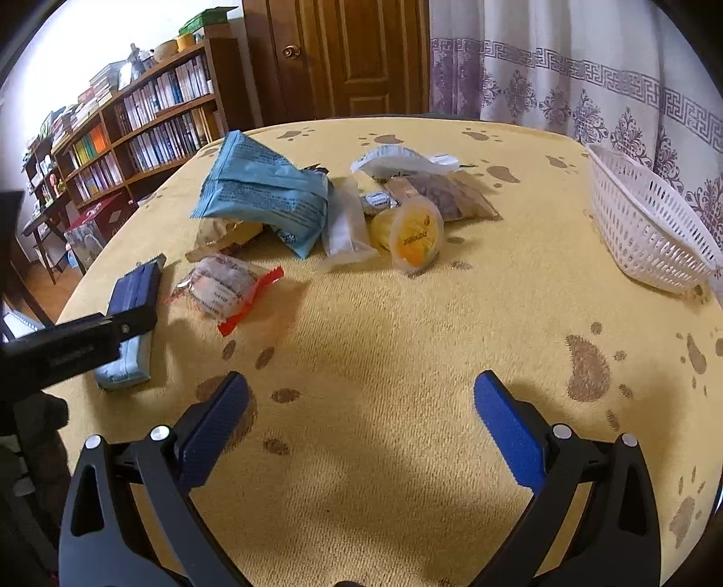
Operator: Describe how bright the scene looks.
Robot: Brightly lit
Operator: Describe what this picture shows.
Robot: A robot gripper with blue-padded fingers is held over a table with a paw-print cloth, where packaged items and a basket sit in a room with a bookcase, a wooden door and a curtain.
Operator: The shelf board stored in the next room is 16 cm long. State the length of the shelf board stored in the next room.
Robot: 16 cm
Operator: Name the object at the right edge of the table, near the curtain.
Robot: A white plastic basket
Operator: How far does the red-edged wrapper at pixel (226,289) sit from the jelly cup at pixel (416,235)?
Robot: 12.0 cm
